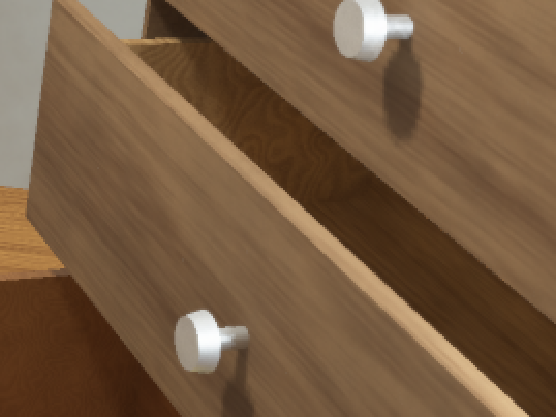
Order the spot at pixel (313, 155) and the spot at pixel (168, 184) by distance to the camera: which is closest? the spot at pixel (168, 184)
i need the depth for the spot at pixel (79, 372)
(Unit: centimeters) 102.7 centimetres
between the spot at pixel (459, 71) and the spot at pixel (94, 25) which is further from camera the spot at pixel (94, 25)
